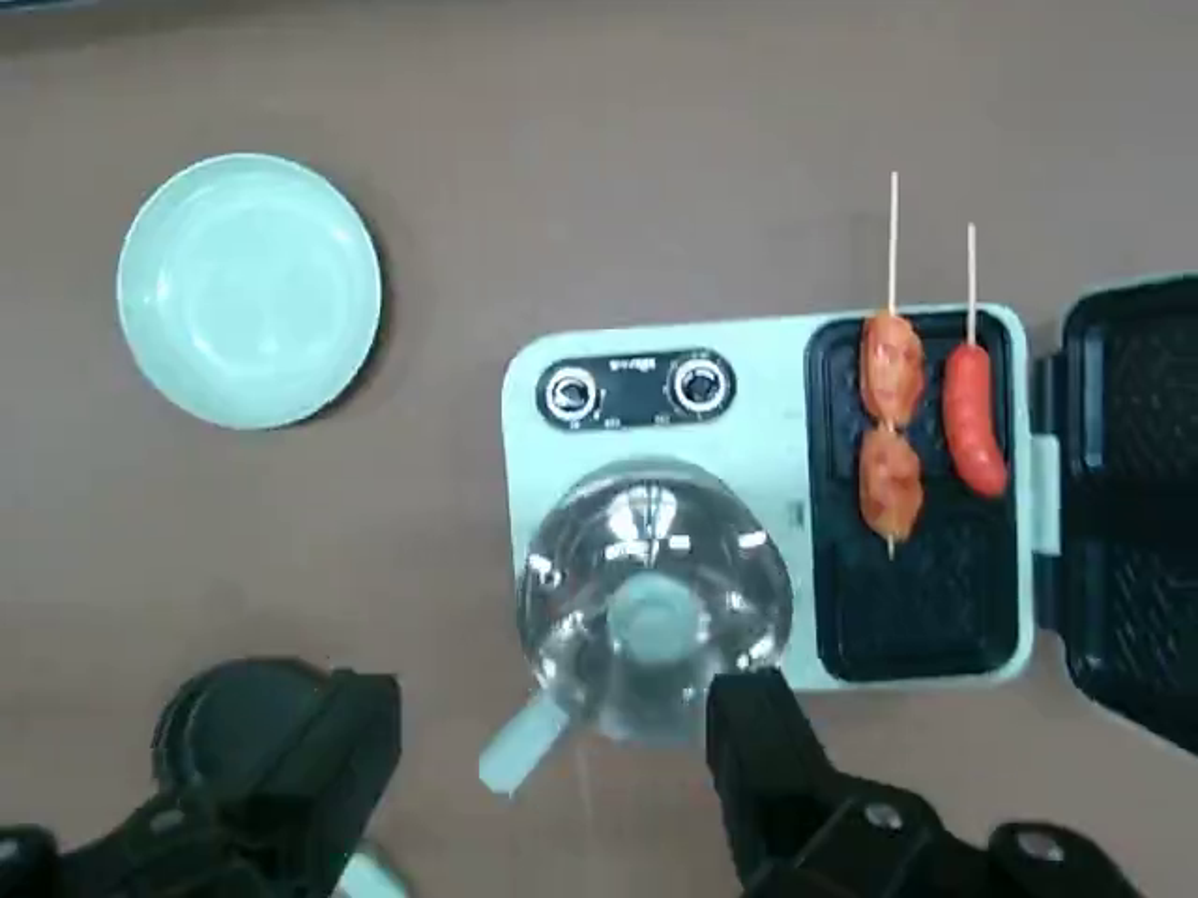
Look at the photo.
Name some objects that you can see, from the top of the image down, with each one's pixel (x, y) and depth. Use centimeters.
- mint green plate: [249, 287]; 54.6 cm
- meat skewer: [891, 373]; 46.5 cm
- black round object: [701, 386]; 48.4 cm
- black round object: [571, 397]; 48.9 cm
- meat skewer: [978, 461]; 46.5 cm
- mint green breakfast machine: [684, 511]; 42.4 cm
- black round object: [221, 724]; 57.4 cm

